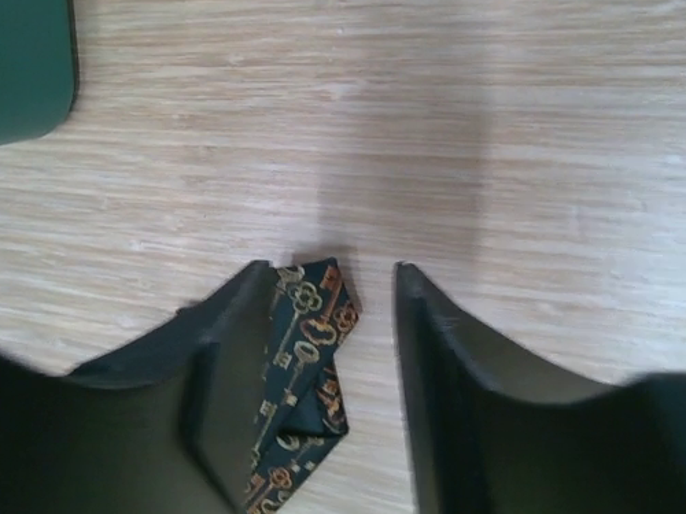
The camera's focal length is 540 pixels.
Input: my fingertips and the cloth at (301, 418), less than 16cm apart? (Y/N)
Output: Y
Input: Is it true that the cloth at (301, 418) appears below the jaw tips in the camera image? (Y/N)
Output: Y
